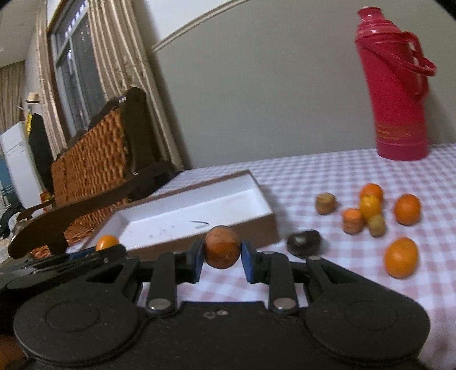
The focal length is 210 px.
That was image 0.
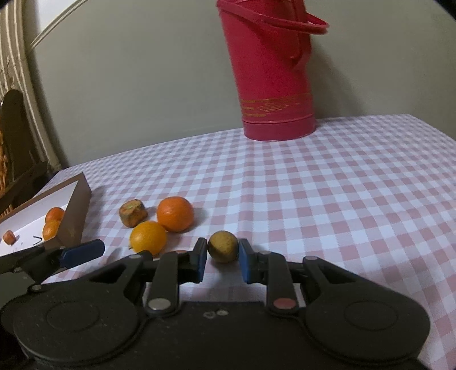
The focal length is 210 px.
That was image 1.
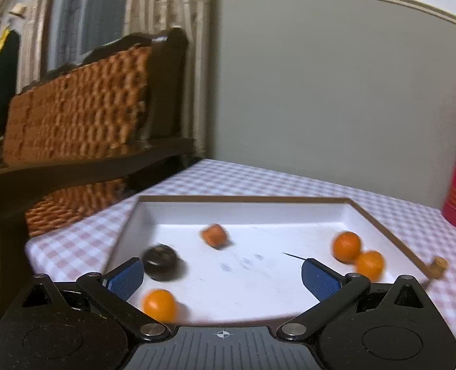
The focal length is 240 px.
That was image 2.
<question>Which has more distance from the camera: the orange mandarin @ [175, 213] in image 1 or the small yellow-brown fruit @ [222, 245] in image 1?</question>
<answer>the orange mandarin</answer>
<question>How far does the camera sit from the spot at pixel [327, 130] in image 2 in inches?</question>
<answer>22.8 in</answer>
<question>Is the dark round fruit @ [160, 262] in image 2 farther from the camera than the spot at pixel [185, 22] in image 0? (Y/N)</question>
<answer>N</answer>
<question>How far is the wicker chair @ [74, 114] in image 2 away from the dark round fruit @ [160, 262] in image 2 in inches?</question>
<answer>29.2 in</answer>
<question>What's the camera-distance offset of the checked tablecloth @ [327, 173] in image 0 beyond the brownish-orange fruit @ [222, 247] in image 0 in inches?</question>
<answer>11.2 in</answer>
